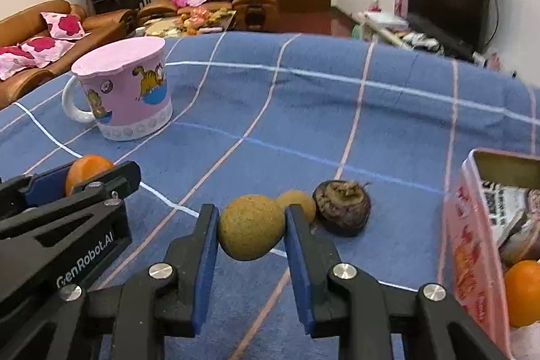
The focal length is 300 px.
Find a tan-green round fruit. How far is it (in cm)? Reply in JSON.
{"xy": [251, 223], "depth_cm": 10.5}
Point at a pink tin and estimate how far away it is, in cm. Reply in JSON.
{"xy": [479, 281], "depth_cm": 10.5}
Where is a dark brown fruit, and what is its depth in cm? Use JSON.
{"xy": [342, 201], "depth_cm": 17.8}
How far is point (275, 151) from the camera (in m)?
0.252
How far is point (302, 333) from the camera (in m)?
0.128
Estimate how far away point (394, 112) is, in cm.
24.7
